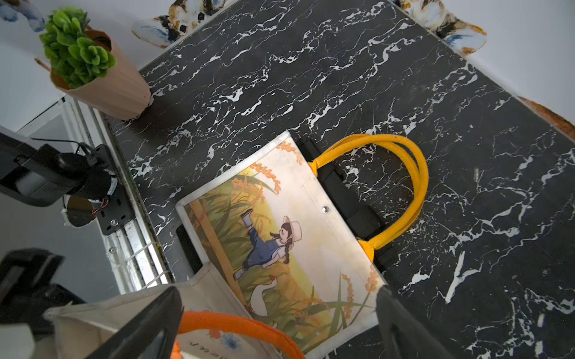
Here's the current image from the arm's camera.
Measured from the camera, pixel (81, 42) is thirty-four centimetres away.
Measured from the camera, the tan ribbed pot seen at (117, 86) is forty-one centimetres away.
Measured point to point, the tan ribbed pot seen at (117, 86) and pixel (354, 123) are forty-eight centimetres apart.
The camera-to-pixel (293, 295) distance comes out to thirty-two centimetres.
